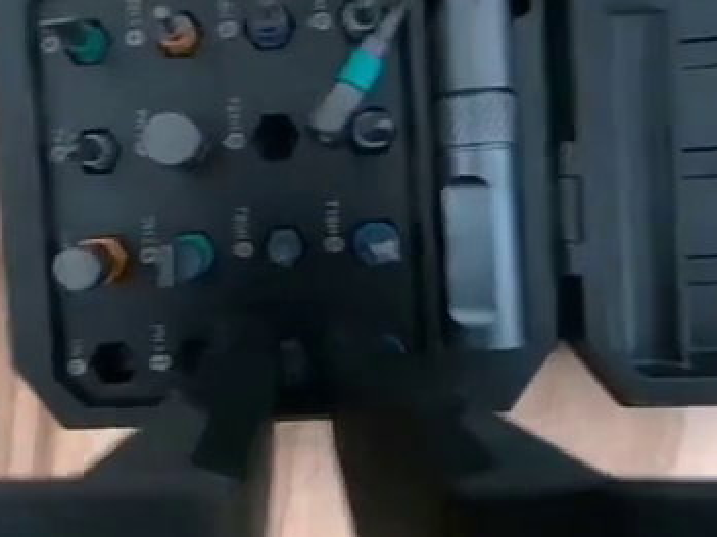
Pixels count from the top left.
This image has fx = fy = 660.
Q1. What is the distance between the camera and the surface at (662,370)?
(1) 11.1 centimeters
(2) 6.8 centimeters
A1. 1

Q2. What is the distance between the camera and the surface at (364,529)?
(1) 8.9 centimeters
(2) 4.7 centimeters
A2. 1

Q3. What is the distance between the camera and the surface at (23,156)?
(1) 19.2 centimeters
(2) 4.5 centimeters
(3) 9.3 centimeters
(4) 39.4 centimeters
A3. 3

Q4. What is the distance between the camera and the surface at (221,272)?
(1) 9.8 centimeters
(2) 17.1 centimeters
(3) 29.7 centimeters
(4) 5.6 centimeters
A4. 1

